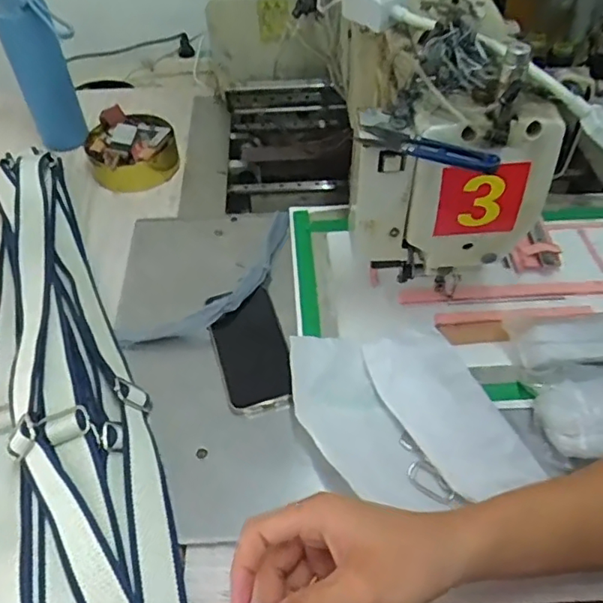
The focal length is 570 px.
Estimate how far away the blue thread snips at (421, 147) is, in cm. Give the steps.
Opposite edges: (362, 129), (500, 162)
Actual size ~ 10.6 cm
Size in pixels = sqrt((500 - 362)**2 + (162 - 129)**2) = 142 px
Depth = focal length * actual size / size in pixels = 570 * 10.6 / 142 = 42.5 cm
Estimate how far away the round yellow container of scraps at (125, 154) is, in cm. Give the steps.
Opposite edges: (84, 148), (177, 148)
Actual size ~ 12.9 cm
Size in pixels = 177 - 84 = 93 px
Depth = focal length * actual size / size in pixels = 570 * 12.9 / 93 = 79.1 cm
